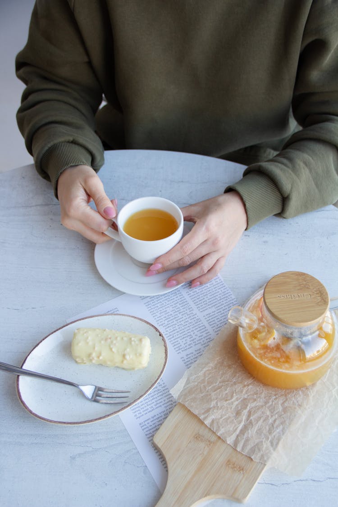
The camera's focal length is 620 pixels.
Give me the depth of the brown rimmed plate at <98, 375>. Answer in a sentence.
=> Relative to the camera, the brown rimmed plate at <98, 375> sits at a depth of 32.5 inches.
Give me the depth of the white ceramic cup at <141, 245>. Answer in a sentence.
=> Relative to the camera, the white ceramic cup at <141, 245> sits at a depth of 34.1 inches.
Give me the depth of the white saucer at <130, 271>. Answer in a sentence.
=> Relative to the camera, the white saucer at <130, 271> sits at a depth of 36.6 inches.
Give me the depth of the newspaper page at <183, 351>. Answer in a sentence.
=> Relative to the camera, the newspaper page at <183, 351> sits at a depth of 33.4 inches.
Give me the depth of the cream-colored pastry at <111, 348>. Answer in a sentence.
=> Relative to the camera, the cream-colored pastry at <111, 348> sits at a depth of 32.2 inches.
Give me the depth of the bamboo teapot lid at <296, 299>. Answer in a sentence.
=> Relative to the camera, the bamboo teapot lid at <296, 299> sits at a depth of 29.8 inches.
